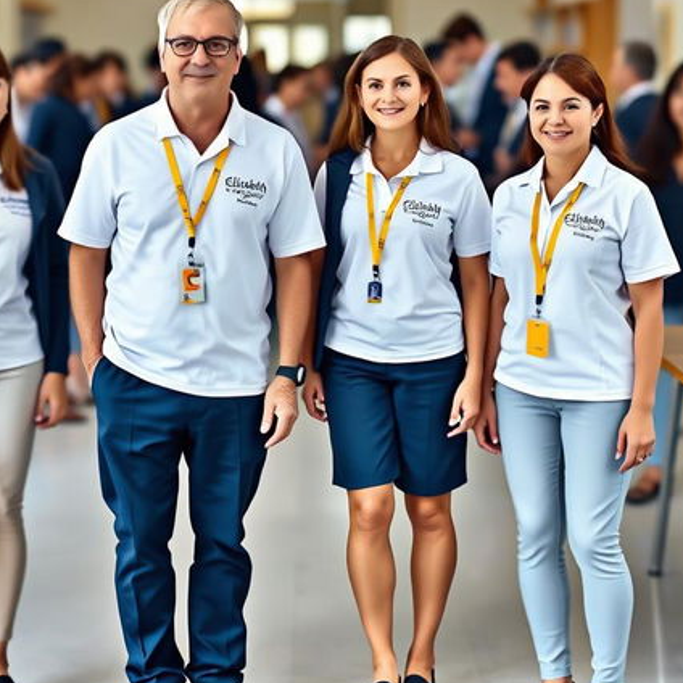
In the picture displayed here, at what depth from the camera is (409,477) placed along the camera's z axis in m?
3.11

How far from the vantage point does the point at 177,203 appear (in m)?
2.76

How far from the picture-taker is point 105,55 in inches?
359

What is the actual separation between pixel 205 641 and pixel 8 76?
1218 millimetres

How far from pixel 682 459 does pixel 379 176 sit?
3.02 metres

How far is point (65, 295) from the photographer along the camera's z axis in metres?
3.13

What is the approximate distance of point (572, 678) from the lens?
331cm

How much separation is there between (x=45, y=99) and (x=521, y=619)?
10.5 feet

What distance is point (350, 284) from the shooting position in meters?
3.02

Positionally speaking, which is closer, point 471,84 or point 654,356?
point 654,356

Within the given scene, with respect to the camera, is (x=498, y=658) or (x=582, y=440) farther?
(x=498, y=658)

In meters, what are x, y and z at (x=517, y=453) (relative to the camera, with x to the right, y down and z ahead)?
(0.35, 0.22, 3.02)

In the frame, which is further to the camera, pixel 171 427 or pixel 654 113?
pixel 654 113

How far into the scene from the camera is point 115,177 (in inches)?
110

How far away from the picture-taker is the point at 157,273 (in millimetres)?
2777

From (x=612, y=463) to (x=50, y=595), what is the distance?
1.73 m

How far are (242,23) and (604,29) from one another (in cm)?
902

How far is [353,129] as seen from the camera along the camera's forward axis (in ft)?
10.0

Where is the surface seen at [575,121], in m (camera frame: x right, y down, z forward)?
(0.45, -0.43, 2.90)

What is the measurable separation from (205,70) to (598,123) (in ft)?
2.65

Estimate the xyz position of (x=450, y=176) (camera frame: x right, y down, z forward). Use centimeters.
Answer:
(22, -33, 301)

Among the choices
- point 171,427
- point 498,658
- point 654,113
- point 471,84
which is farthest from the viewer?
point 471,84

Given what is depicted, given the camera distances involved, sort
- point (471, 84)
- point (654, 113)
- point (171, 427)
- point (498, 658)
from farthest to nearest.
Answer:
point (471, 84)
point (654, 113)
point (498, 658)
point (171, 427)
